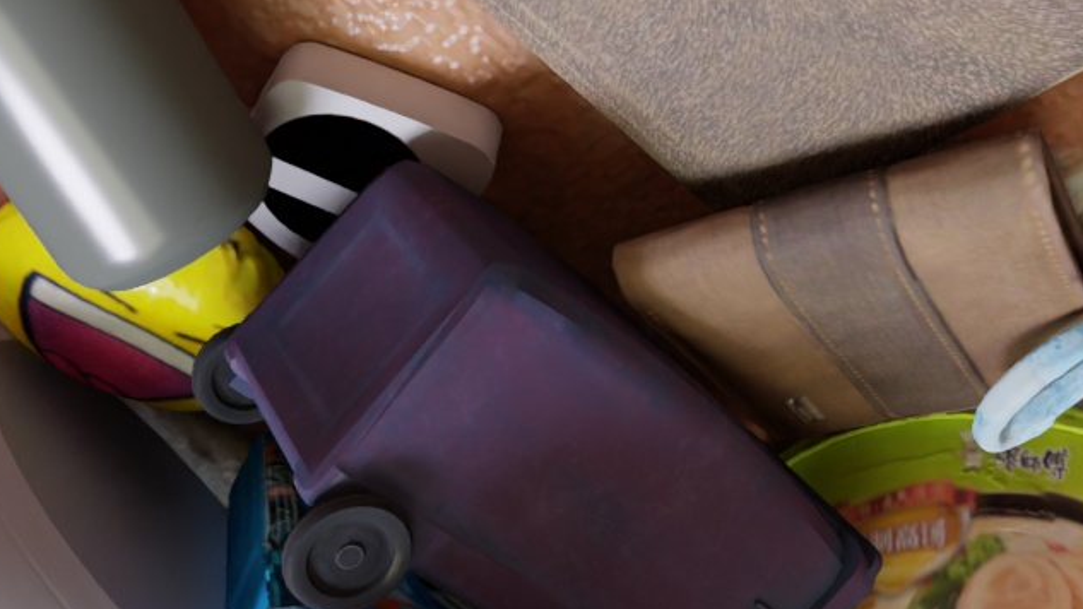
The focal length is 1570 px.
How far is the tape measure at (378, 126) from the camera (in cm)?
41.6
